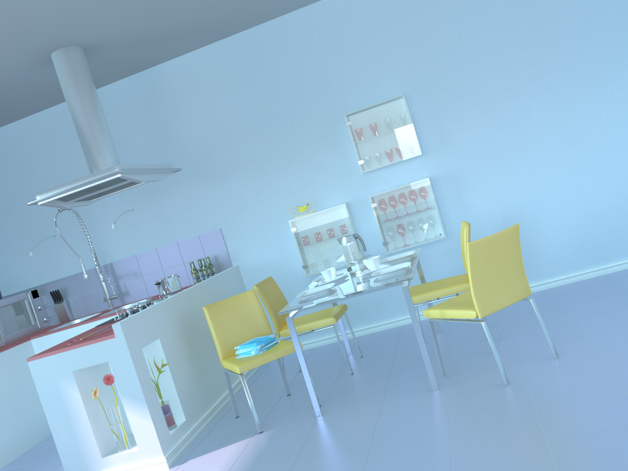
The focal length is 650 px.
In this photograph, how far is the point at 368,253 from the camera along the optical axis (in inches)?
197

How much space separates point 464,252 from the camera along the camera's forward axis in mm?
4082

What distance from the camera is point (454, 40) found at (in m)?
4.72

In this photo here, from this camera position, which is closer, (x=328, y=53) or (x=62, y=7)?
(x=62, y=7)

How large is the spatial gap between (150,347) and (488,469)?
6.73ft

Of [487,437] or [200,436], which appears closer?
[487,437]

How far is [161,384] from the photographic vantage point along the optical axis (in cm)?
367

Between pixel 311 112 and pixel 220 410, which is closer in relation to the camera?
pixel 220 410

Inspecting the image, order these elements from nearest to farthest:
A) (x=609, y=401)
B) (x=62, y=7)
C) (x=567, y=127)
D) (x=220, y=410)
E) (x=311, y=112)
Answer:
(x=609, y=401) → (x=62, y=7) → (x=220, y=410) → (x=567, y=127) → (x=311, y=112)

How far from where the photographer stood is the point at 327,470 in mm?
2715

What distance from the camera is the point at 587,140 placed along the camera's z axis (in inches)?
182

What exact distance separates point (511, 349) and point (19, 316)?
12.7 feet

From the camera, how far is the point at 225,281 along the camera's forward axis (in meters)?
4.85

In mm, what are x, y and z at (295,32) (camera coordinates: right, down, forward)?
(-139, -1517, 4930)

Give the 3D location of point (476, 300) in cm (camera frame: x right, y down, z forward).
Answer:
(77, 31, 311)

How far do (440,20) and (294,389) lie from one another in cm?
277

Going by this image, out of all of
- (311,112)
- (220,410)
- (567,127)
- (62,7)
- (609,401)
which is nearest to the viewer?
(609,401)

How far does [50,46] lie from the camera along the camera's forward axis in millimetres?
4034

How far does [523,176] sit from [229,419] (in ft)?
8.69

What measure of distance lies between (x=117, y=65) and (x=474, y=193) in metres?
2.80

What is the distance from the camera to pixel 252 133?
200 inches

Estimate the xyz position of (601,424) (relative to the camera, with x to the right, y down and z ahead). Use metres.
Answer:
(1.05, 0.69, 2.41)

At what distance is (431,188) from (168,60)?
2.28m
